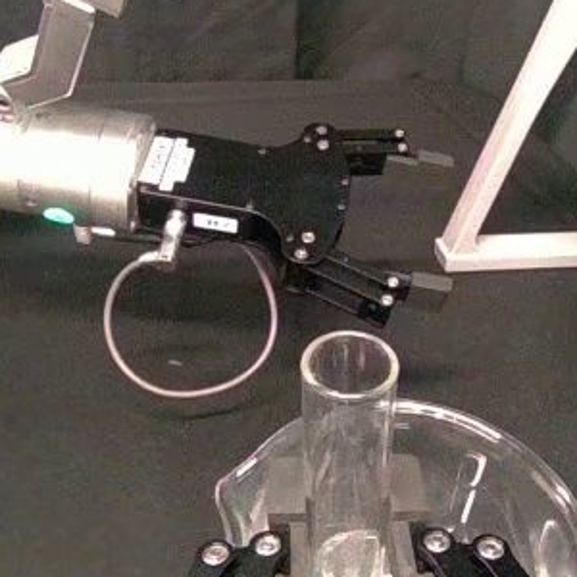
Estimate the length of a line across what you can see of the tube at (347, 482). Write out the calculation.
Real size: about 1.5 cm
Opposite edges: (306, 482), (389, 482)
Size in the image = 389 - 306 = 83 px
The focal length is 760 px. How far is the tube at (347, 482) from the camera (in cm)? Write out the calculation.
Distance from the camera = focal length * real size / size in the image = 760 * 1.5 / 83 = 13.7 cm
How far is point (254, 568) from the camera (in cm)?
13.2
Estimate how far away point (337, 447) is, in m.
0.134
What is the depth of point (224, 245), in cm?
51.5
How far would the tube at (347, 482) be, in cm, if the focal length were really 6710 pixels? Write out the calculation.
Distance from the camera = focal length * real size / size in the image = 6710 * 1.5 / 83 = 121.3 cm
